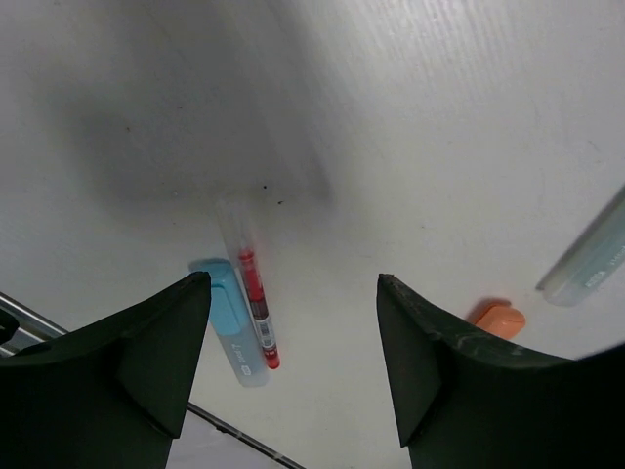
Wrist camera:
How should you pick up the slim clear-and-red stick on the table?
Grip gently across its narrow width.
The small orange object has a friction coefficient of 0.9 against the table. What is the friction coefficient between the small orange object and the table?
Its friction coefficient against the table is 0.9.
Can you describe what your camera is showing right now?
Two dark gripper fingers reach over a pale surface holding a slim clear-and-red stick, a translucent tube with a light-blue end, a small orange object and part of another pale tube at the right edge.
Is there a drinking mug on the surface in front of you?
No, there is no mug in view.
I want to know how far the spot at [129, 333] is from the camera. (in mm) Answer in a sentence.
The camera is 86 millimeters from the spot at [129, 333].
